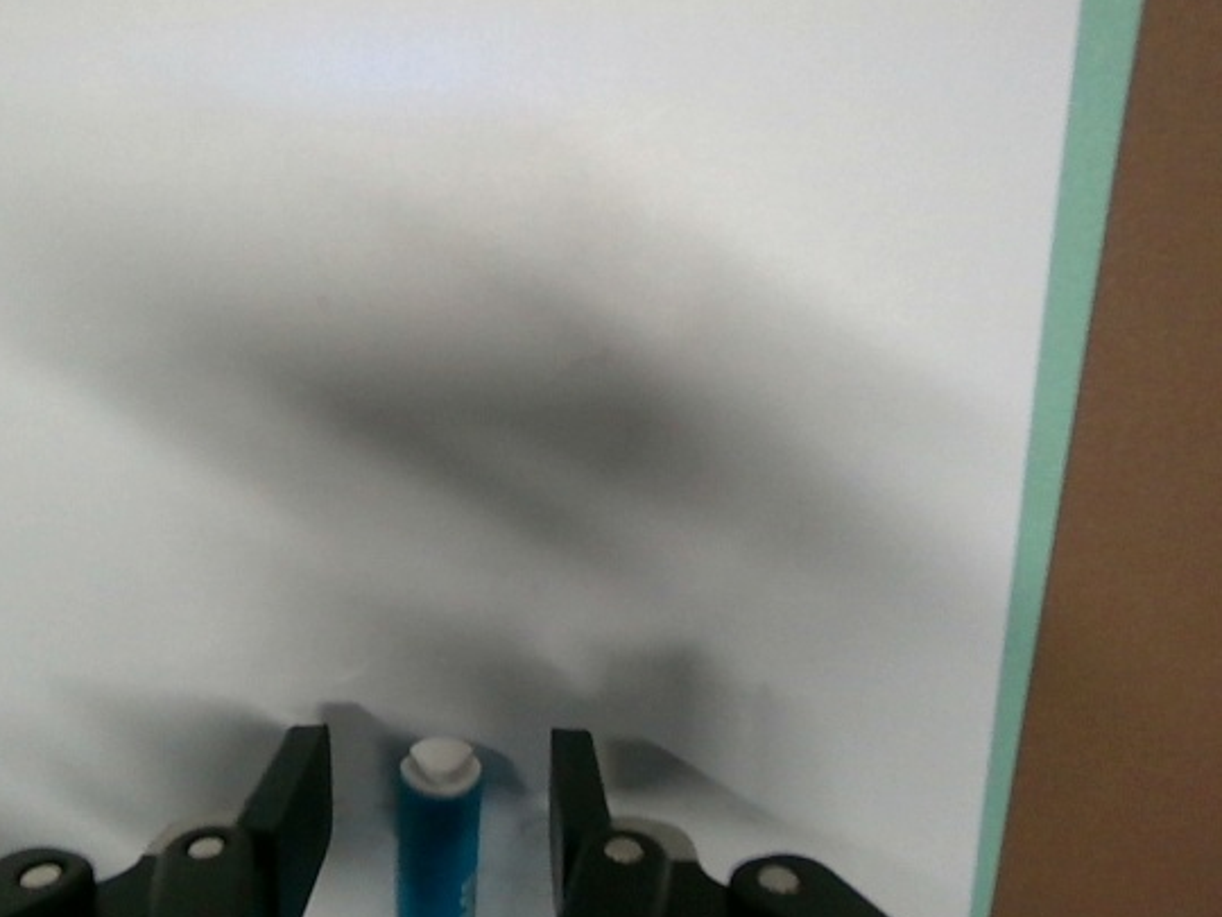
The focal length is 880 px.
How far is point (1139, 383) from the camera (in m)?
0.152
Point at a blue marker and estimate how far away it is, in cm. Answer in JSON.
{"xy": [442, 879], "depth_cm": 16.1}
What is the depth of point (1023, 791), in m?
0.169
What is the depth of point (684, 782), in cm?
17.1
